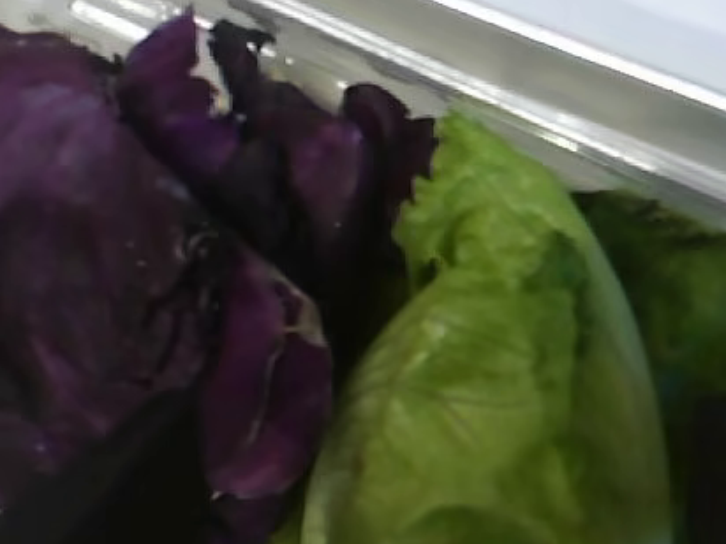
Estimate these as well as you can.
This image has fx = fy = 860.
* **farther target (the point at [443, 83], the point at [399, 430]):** the point at [443, 83]
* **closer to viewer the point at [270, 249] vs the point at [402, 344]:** the point at [402, 344]
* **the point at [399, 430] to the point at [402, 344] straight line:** 0.014 m
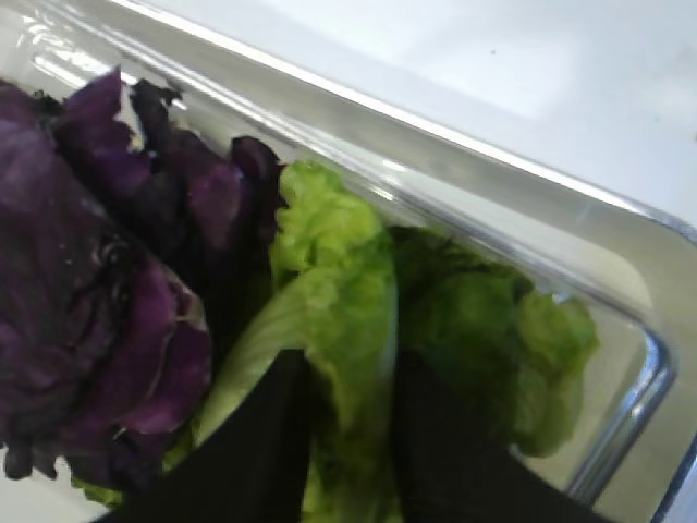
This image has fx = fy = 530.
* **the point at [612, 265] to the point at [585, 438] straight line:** 0.048 m
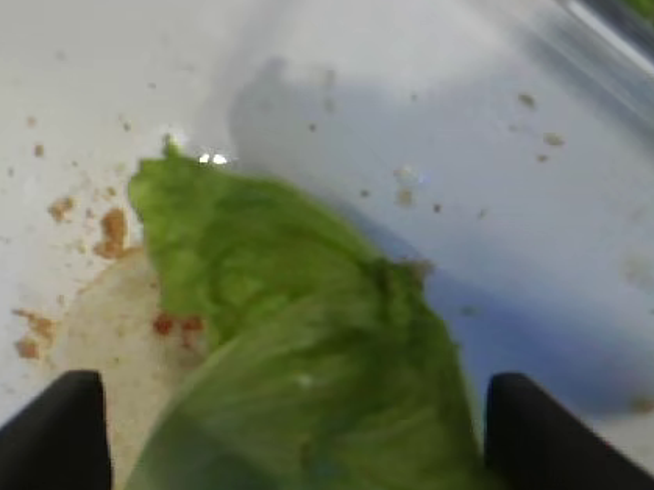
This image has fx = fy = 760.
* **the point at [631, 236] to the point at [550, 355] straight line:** 0.028 m
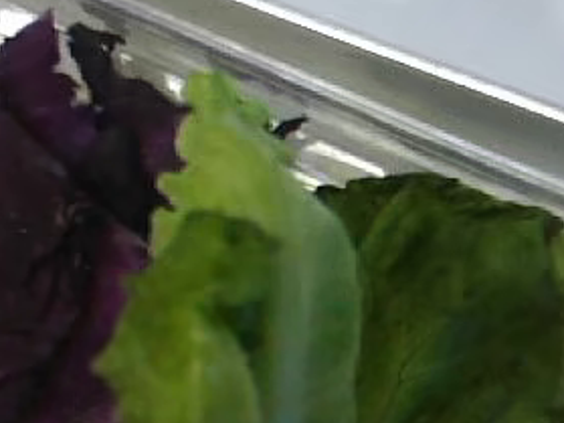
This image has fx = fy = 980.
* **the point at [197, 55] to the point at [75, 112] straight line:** 0.039 m
